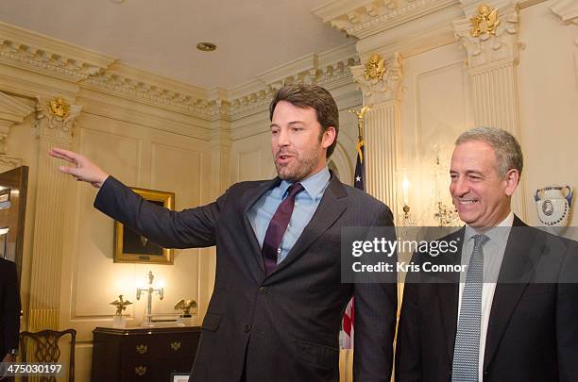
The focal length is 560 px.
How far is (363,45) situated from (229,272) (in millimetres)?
3872

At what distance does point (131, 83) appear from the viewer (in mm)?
6703

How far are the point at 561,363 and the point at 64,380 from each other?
5440mm

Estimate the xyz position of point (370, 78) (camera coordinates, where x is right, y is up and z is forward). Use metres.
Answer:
(0.73, 1.01, 5.07)

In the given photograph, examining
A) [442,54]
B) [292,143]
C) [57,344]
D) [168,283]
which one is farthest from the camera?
[168,283]

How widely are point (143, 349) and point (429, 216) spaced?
10.8 feet

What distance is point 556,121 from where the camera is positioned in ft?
12.9

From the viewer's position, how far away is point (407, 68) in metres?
4.96

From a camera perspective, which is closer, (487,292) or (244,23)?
(487,292)

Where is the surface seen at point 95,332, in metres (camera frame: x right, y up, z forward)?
(-2.08, -1.52, 6.07)

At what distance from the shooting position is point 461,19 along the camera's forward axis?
14.5ft

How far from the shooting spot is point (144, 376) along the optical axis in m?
5.83

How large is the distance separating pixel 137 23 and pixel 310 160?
14.1 feet

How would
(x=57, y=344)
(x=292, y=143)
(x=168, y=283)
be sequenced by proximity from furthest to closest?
1. (x=168, y=283)
2. (x=57, y=344)
3. (x=292, y=143)

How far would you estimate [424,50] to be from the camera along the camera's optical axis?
4.86m

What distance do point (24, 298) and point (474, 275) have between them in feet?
16.7

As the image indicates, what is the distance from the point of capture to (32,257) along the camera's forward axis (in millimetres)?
5777

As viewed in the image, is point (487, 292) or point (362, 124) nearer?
point (487, 292)

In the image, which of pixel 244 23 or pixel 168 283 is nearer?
pixel 244 23

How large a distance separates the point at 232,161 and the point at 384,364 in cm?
612

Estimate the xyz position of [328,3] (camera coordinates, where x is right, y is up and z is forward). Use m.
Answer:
(0.35, 1.69, 5.09)

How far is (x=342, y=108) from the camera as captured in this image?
6207 mm

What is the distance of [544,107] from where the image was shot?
402 centimetres
